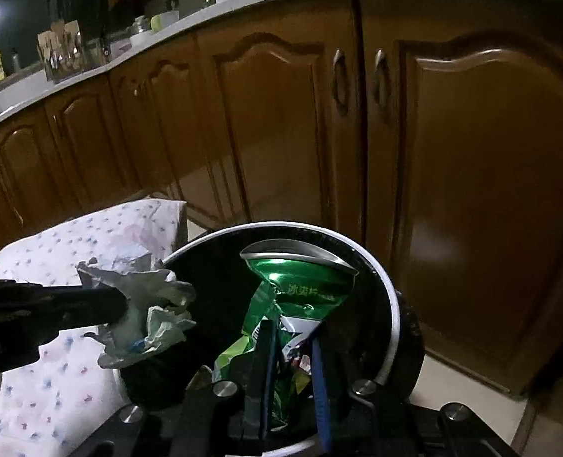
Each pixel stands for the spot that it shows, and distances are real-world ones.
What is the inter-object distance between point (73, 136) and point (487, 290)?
1.658m

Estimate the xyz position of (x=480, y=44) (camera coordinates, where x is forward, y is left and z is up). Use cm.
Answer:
(28.0, -25.2, 24.4)

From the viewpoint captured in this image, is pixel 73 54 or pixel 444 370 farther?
pixel 73 54

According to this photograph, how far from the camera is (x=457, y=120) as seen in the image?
36.4cm

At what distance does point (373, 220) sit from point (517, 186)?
0.289 meters

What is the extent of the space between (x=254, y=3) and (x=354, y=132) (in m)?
0.314

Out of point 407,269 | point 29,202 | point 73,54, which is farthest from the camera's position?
point 73,54

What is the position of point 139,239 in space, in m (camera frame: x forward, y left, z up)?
(0.351, 0.175, -0.011)

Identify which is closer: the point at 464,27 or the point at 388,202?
the point at 464,27

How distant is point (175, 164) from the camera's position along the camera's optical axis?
109.5 centimetres

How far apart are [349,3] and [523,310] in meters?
0.582

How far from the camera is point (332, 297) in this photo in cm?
11.6

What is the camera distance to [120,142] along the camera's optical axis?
1.386m

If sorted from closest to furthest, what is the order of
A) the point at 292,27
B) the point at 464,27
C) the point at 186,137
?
1. the point at 464,27
2. the point at 292,27
3. the point at 186,137

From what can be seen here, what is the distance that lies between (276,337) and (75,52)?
1.988 metres

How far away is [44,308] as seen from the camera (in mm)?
90

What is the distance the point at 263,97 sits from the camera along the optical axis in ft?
2.000

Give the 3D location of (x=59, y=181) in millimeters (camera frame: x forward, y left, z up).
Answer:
(1207, 1084, 251)

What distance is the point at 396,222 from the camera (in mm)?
539

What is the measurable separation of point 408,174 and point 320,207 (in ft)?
0.768

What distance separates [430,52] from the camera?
0.339 metres

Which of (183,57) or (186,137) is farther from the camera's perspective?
(186,137)

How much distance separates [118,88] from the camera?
3.884ft
